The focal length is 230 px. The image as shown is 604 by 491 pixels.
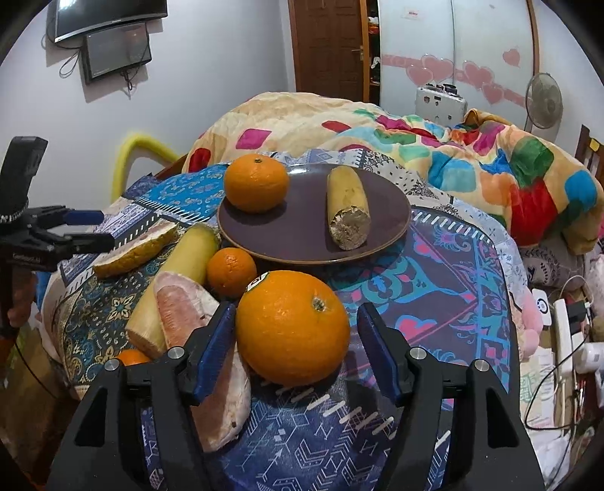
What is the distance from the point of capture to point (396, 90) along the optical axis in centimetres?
144.4

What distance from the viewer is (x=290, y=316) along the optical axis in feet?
0.323

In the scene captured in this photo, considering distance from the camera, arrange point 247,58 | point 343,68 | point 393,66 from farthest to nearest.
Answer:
point 343,68, point 247,58, point 393,66

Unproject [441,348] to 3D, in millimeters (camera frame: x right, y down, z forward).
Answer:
(98, 66, 124)

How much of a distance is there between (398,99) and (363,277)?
198.3 cm

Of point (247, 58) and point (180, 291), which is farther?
point (247, 58)

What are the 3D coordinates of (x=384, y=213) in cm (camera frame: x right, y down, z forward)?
(8.9, -3.7, 21.7)

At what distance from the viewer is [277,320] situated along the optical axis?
97 millimetres

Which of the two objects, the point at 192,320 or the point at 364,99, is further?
the point at 364,99

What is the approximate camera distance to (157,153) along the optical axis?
1150mm

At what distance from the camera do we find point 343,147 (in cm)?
43.0

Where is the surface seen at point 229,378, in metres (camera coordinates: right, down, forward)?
(-0.033, 0.065, 0.103)

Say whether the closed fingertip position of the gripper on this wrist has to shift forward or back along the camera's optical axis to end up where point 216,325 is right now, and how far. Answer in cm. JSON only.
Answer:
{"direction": "back", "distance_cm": 3.7}

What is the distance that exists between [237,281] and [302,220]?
100mm

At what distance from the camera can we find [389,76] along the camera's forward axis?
139.9 centimetres

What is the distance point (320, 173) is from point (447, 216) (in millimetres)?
171

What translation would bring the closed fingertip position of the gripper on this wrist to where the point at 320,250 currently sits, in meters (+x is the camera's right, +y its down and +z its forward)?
(0.019, -0.036, 0.061)

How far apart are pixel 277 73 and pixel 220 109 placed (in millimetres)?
1062

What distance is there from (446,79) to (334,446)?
215.2 centimetres

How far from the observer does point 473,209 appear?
356mm

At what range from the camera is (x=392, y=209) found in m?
0.217

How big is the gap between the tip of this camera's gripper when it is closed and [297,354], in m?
0.037

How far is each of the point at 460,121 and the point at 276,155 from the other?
144.5 cm

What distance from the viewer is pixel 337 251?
0.609 feet

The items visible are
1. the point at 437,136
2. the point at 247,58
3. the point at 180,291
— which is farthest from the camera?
the point at 247,58

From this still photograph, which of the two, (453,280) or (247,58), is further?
(247,58)

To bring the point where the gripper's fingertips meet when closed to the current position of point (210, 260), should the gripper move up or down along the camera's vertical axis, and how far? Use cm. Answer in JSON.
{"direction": "up", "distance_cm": 2.9}
